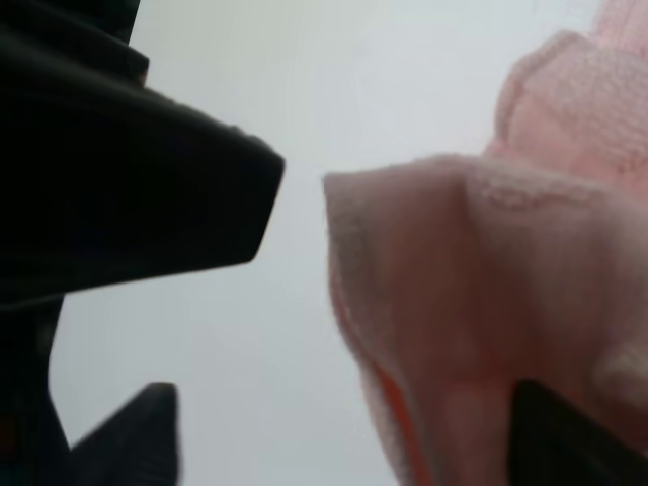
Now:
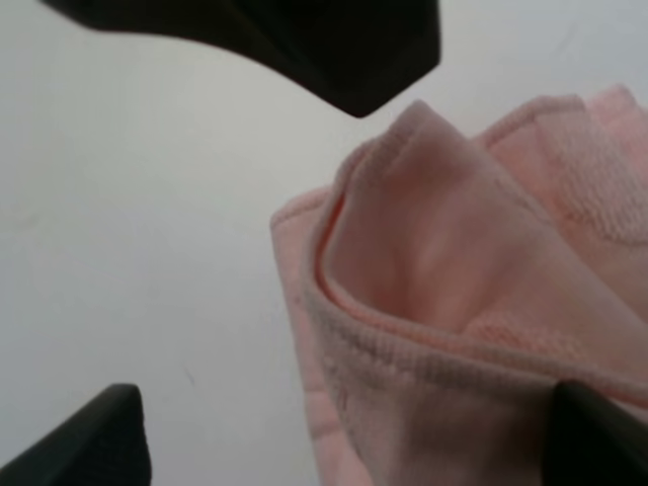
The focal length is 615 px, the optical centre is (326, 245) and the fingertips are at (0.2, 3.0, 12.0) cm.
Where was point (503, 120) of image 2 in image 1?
[498, 110]
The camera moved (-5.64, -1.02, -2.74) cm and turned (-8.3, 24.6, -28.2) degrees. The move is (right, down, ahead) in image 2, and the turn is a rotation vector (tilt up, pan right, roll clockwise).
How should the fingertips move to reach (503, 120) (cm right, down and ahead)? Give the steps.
Same point in image 1: (498, 110)
Lens distortion: small
Corrected for the turn = (498, 110) rotated by (8.3, -24.6, 28.2) degrees = (305, 58)
Parallax in x = 305 - 503 = -198 px
Pixels from centre = 305 - 326 = -21 px
Depth = (focal length · move right - pixels from centre · move ahead) / parallax = (615 · (-5.64) - (-21) · (-2.74)) / (-198) = (-3468.6 - 57.54) / (-198) = -3526.14 / (-198) = 17.8 cm
Right of the camera = (x - centre x) · depth / focal length = (503 - 326) · 17.8 / 615 = 5.1 cm
Down from the camera = (y - centre y) · depth / focal length = (120 - 245) · 17.8 / 615 = -3.6 cm
Offset = (right, down, depth) - fingertips = (5.1, -3.6, 17.8) - (0.2, 3.0, 12.0) = (4.9, -6.6, 5.8) cm
Would closing now pinch that exact spot? no
